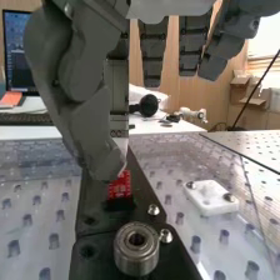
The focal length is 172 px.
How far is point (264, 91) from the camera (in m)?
2.546
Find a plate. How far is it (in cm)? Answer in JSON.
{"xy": [100, 234], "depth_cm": 11.6}
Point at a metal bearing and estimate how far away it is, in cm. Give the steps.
Position in the image: (136, 249)
Endpoints: (114, 244), (159, 253)
Span in pixels = sqrt((159 - 114)^2 + (253 - 244)^2) = 46 px
True span: about 2.2 cm
Depth = focal length * true span / span in pixels = 172 * 2.2 / 46 = 8.2 cm
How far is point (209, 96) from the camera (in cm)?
305.6
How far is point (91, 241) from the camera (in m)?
0.110
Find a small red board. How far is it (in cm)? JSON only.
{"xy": [120, 185], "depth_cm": 14.6}
